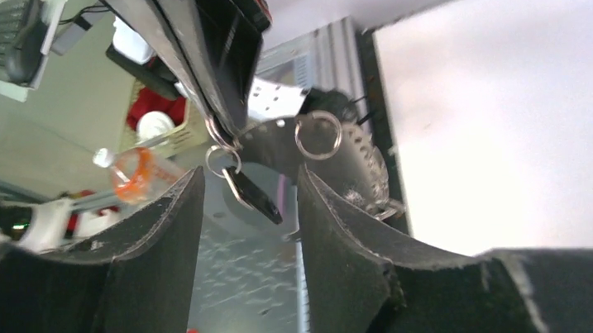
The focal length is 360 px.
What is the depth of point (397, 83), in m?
0.591
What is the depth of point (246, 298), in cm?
54.7
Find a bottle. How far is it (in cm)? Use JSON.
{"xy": [144, 173], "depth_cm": 61.5}
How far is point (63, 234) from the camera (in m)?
0.876
